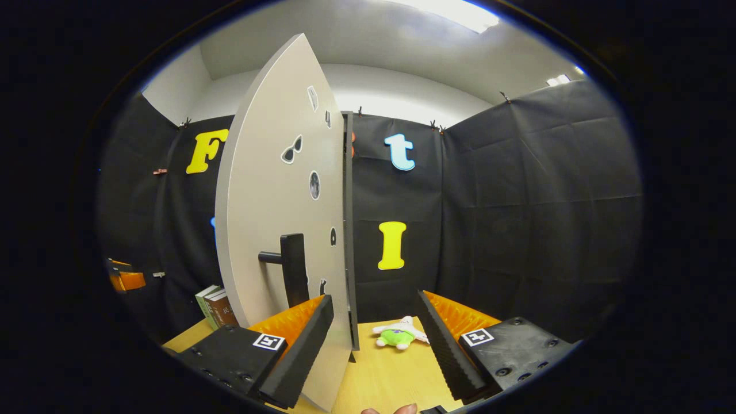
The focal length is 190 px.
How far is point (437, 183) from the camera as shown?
1.043m

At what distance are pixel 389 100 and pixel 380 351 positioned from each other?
62.88 inches

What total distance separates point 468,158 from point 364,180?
1.958 ft

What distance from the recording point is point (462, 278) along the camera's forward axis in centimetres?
84.8

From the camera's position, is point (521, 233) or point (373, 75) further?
point (373, 75)

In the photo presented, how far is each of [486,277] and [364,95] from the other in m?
1.435

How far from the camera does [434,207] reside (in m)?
1.025

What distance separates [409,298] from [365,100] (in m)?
1.461

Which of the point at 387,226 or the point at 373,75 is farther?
the point at 373,75

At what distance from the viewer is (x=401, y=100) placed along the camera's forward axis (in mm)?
1111

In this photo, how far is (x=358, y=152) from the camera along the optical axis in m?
0.927

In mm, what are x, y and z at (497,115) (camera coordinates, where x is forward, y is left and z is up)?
(648, -654, 554)

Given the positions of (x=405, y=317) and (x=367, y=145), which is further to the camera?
(x=367, y=145)

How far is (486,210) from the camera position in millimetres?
765

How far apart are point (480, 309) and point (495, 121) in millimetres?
1081

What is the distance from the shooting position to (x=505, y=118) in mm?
611

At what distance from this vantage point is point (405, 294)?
0.964 meters

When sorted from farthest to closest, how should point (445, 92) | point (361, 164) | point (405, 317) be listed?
point (445, 92)
point (361, 164)
point (405, 317)

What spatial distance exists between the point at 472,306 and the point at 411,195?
2.544 feet

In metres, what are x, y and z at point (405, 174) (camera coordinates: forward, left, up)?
(0.992, -0.199, 0.231)

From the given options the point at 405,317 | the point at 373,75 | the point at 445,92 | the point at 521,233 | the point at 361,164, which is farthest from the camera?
the point at 445,92

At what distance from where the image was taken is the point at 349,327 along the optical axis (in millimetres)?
392

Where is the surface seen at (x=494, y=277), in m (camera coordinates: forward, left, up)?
(0.664, -0.585, -0.351)
